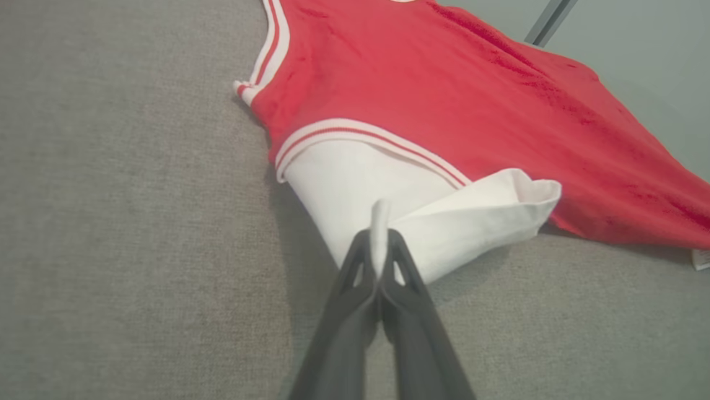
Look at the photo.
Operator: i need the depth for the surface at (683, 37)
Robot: I'd say 32.9 in.
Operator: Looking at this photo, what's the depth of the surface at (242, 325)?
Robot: The surface at (242, 325) sits about 6.0 in away.
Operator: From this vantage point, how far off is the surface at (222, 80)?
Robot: 8.8 in, roughly.
